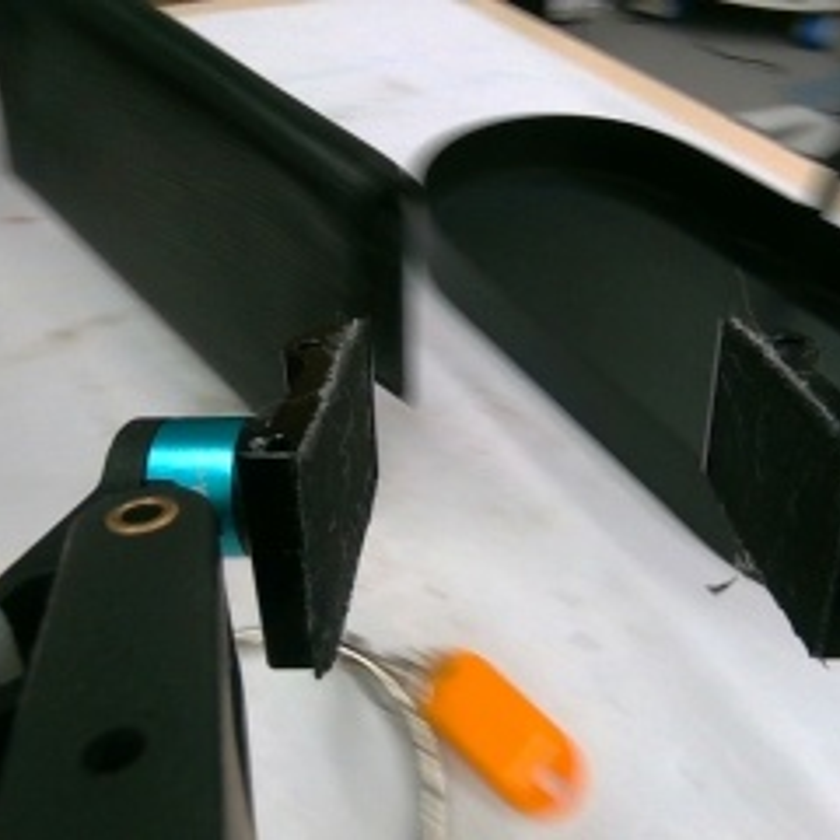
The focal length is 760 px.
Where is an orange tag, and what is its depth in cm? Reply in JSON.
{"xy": [502, 733], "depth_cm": 18.4}
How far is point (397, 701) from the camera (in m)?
0.20
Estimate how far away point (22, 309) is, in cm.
29.6
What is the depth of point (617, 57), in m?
2.36
